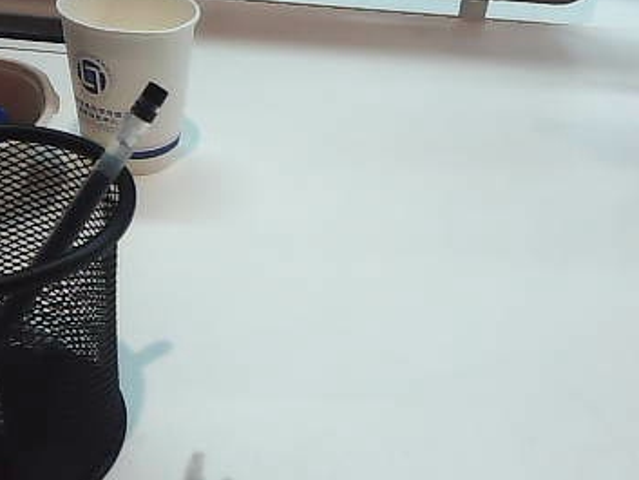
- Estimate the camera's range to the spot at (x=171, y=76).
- 41.6 centimeters
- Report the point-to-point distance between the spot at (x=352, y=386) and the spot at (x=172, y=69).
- 18.9 centimeters
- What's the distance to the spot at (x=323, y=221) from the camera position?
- 42.3 centimeters
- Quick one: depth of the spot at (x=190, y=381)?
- 31.9 centimeters
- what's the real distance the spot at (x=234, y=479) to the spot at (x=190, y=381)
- 4.9 centimeters
